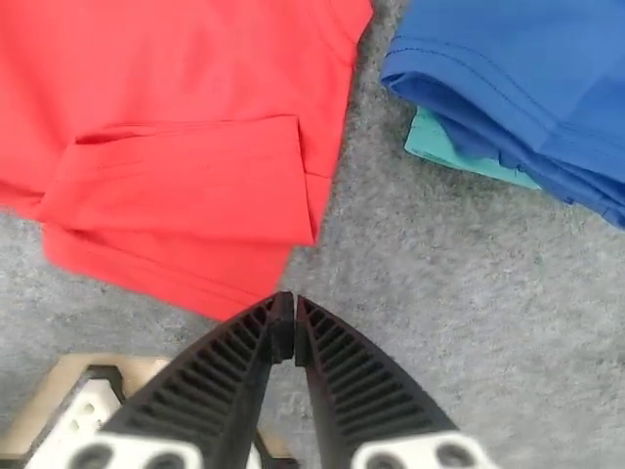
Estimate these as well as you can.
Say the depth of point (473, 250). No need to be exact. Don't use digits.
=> Two hundred forty-nine millimetres
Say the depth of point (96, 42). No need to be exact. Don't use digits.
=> One hundred ninety-nine millimetres
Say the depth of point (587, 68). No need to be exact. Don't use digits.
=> One hundred ninety millimetres
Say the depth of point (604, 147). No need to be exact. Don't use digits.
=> One hundred eighty-eight millimetres
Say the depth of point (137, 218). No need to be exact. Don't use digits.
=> Two hundred four millimetres
